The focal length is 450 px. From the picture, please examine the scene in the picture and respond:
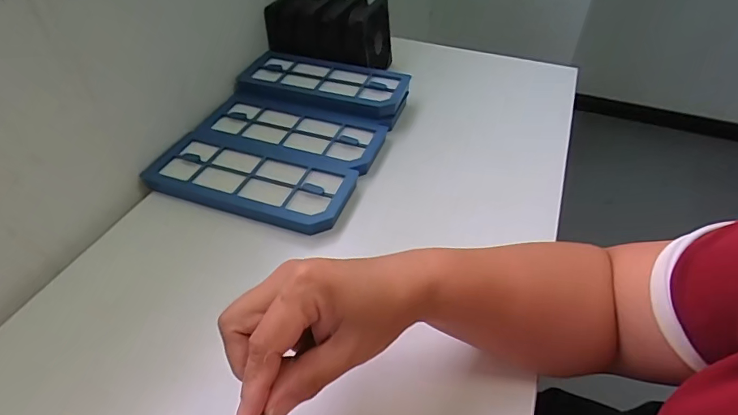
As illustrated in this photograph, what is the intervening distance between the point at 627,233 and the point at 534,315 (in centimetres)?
151.7

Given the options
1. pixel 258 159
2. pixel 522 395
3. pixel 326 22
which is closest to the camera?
pixel 522 395

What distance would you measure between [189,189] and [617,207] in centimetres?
151.3

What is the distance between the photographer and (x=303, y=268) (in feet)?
0.753

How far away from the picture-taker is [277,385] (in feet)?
0.719

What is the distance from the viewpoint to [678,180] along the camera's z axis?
162.0cm

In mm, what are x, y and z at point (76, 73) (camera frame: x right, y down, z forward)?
(-241, -111, 370)

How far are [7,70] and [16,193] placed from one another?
92 millimetres

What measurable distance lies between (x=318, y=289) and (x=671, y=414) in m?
0.206

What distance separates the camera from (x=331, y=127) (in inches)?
21.23

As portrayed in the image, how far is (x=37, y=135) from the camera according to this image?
0.347 meters

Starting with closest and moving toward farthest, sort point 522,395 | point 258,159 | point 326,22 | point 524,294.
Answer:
point 524,294 < point 522,395 < point 258,159 < point 326,22

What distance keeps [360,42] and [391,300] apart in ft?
1.444

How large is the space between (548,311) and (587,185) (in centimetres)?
143.7

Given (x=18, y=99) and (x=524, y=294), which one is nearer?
(x=524, y=294)

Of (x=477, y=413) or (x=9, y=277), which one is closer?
(x=477, y=413)

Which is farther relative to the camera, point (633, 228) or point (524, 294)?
point (633, 228)

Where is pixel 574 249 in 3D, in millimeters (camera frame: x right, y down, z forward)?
(151, 31, 330)

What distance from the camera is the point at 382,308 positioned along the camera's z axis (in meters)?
0.243

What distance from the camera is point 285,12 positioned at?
1.918ft

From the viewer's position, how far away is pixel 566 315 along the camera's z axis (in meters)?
0.289

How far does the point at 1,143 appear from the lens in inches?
12.94

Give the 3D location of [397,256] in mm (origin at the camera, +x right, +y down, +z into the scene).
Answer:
(18, 31, 285)
